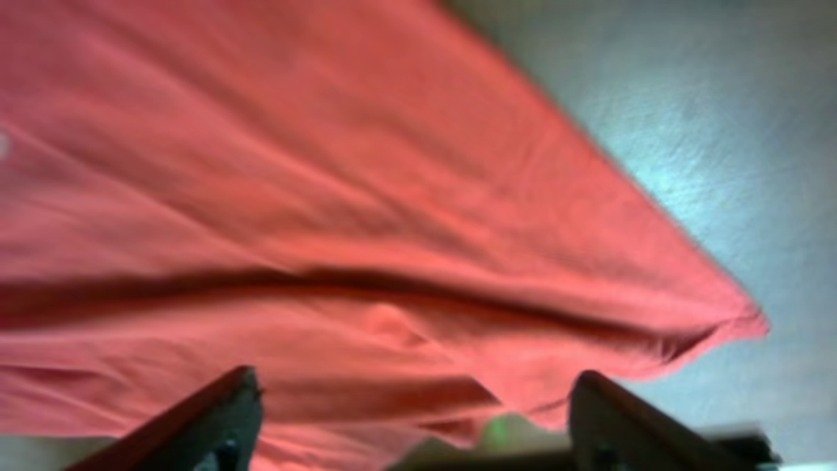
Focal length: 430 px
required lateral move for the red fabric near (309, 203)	left
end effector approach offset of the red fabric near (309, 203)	0.121 metres
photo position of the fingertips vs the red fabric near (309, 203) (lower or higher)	lower
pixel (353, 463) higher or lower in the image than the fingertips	lower
